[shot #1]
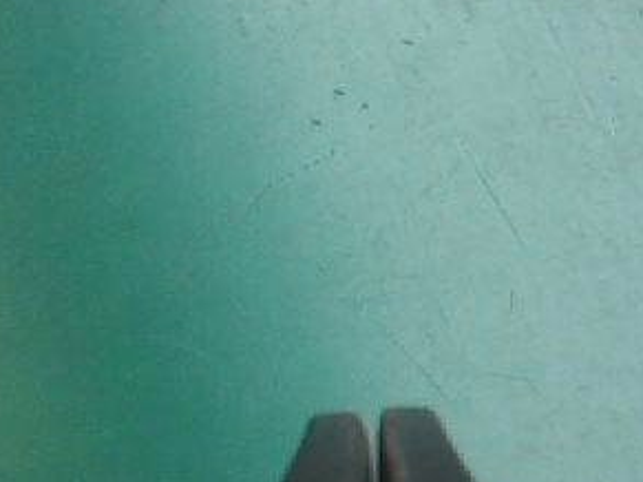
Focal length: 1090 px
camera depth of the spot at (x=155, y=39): 0.37 m
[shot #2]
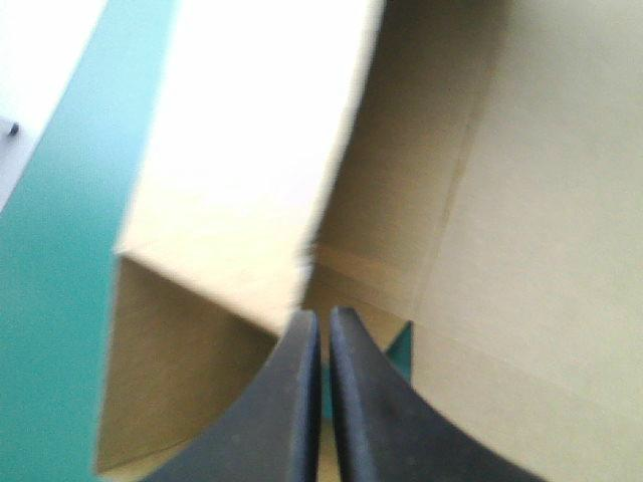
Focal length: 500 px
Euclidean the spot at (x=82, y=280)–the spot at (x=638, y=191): 0.47 m
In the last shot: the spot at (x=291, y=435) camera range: 0.07 m
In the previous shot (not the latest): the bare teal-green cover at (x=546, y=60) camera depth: 0.34 m
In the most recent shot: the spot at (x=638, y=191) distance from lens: 0.33 m
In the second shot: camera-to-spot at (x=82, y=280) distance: 0.48 m
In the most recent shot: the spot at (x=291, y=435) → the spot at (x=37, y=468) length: 0.50 m
